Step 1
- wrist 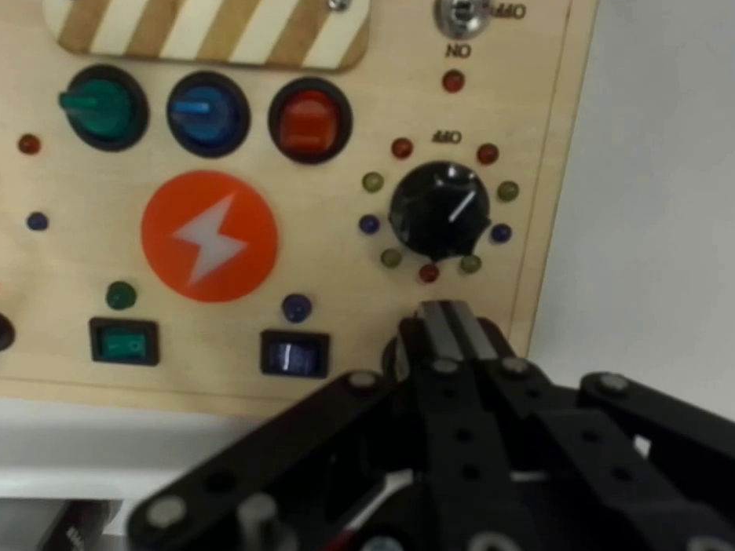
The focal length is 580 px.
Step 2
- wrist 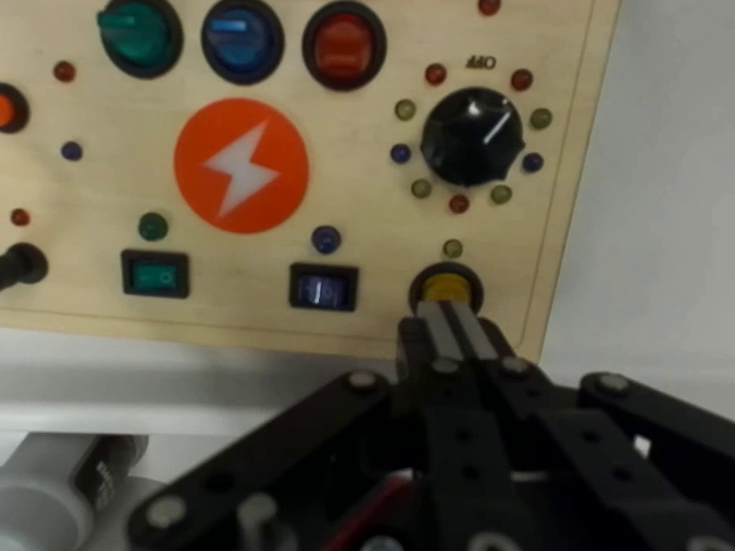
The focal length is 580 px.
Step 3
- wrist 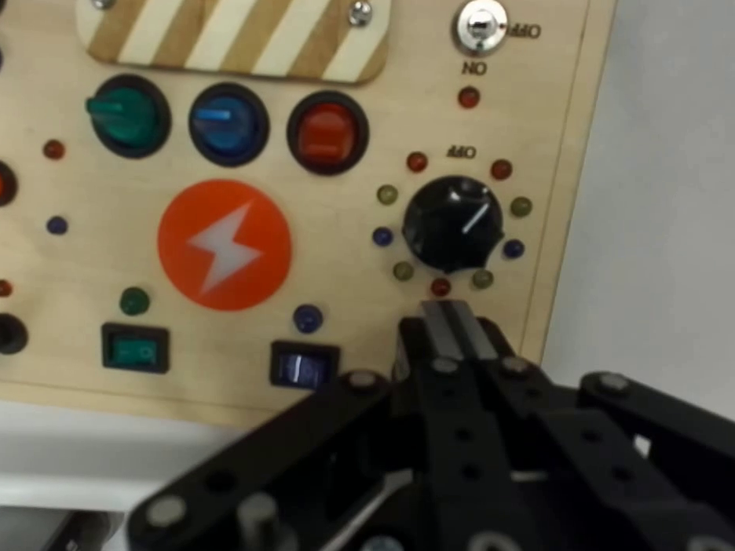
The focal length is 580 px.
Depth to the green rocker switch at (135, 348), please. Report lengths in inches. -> ~6.9 in
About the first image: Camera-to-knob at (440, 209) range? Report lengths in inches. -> ~6.0 in
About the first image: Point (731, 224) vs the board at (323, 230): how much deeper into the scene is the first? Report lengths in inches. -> ~1.1 in
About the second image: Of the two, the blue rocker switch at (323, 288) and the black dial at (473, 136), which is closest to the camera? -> The black dial
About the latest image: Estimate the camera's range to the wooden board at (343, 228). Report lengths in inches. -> ~6.5 in
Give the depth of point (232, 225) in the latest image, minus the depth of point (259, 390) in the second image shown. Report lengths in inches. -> -1.8 in
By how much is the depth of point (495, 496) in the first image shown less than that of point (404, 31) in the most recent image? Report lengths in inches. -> 2.6 in
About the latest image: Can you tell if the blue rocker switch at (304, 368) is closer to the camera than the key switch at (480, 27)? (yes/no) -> No
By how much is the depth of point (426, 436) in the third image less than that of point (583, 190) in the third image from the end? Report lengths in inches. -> 3.3 in
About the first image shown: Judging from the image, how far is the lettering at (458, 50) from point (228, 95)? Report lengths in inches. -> ~2.3 in
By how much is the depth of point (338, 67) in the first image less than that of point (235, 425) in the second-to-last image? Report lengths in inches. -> 2.2 in
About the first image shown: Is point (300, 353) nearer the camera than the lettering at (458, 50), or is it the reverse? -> The lettering at (458, 50)
